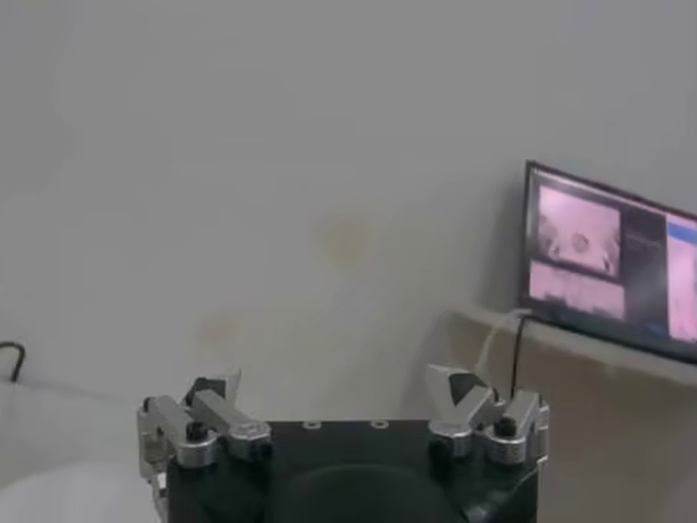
* **point x=534, y=93 camera range:** 32 inches
* **point x=364, y=257 depth:** 29 inches
* **d(point x=222, y=344, point x=223, y=189):** 9 inches
* **point x=223, y=189 depth value:** 27 inches
* **distance point x=523, y=111 to point x=266, y=26:** 18 inches
* **more remote of point x=523, y=111 and point x=222, y=344:** Point x=523, y=111
